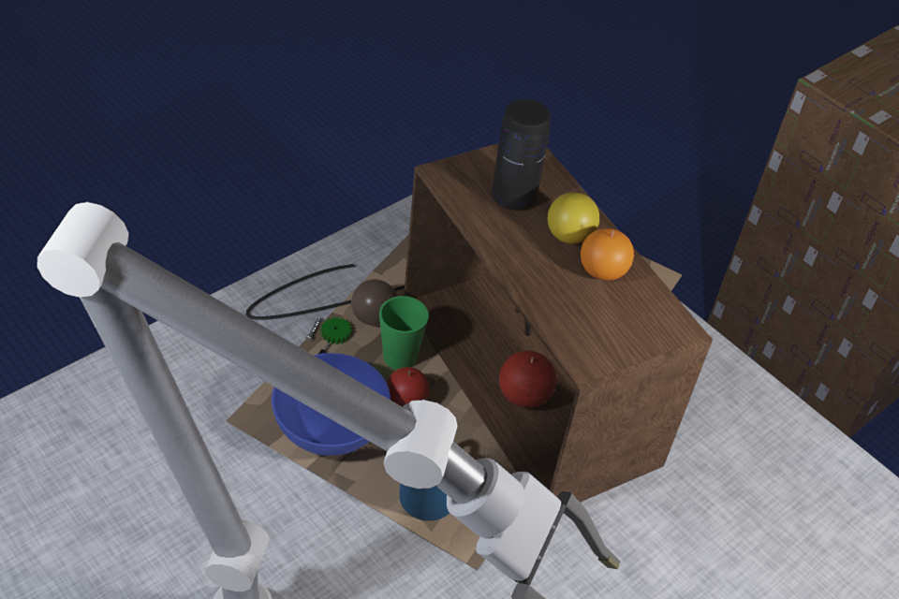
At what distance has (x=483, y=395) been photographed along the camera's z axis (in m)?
1.67

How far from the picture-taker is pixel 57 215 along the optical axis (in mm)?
3111

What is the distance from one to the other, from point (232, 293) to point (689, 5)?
2.79 m

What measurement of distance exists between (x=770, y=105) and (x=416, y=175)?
2.43m

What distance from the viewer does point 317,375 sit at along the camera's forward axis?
1023mm

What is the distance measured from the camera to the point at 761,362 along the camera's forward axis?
9.586 ft

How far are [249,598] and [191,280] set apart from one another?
174.7 cm

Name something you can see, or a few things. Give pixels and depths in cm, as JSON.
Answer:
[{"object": "jar", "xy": [521, 154], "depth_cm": 147.3}, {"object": "gear", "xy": [336, 330], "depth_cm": 172.3}]

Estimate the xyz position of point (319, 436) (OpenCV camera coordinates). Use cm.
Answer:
(-17.8, 18.9, 160.0)

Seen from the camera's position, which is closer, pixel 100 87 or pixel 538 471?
pixel 538 471

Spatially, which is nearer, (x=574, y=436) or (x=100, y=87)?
(x=574, y=436)

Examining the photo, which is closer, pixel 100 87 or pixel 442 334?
pixel 442 334

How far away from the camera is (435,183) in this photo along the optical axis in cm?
157.3

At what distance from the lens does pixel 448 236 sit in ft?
5.65

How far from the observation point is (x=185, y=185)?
3234 millimetres

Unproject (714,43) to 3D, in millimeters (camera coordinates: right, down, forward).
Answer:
(899, -867, 3939)

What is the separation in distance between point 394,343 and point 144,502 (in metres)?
0.40

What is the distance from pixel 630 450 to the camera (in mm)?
1532
